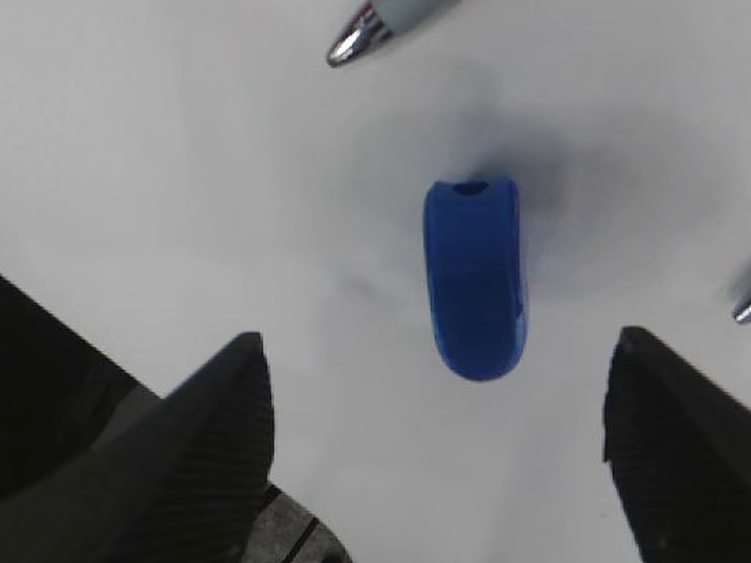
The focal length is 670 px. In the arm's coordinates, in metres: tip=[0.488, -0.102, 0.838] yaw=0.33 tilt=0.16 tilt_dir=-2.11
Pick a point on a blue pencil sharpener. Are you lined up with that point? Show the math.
Blue pencil sharpener: pixel (473, 277)
Spot straight below the gripper: (443, 297)
Offset right in the image ≈ 0.005 m
Offset up in the image ≈ 0.003 m
Image right, in the arm's axes = (cos(yaw), sin(yaw)) = (cos(0.33), sin(0.33)) = (0.946, 0.324)
Image up, in the arm's axes = (-sin(yaw), cos(yaw)) = (-0.324, 0.946)
Move = offset right * image right + offset up * image up = 0.005 * (0.946, 0.324) + 0.003 * (-0.324, 0.946) = (0.004, 0.004) m
Target = tip + move = (0.488, -0.102) + (0.004, 0.004) = (0.492, -0.098) m
Distance to move = sqrt(0.004^2 + 0.004^2) = 0.006 m
Lined up (within 0.02 m)? 0.006 < 0.02, so yes
